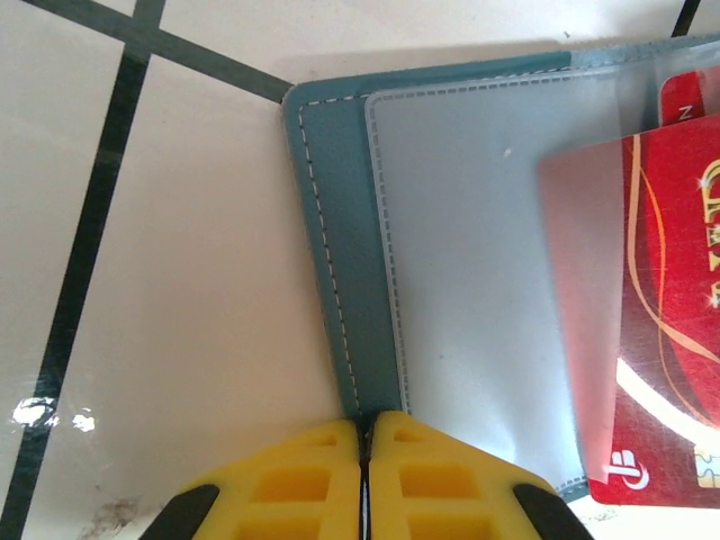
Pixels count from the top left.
the depth at pixel <582, 174> (m)? Return JSON. -> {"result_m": 0.091}
Give me the depth of pixel <461, 35>. (in m) Return JSON. -> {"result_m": 0.082}
Pixel <201, 205> — depth (m)? Return JSON. -> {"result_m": 0.077}
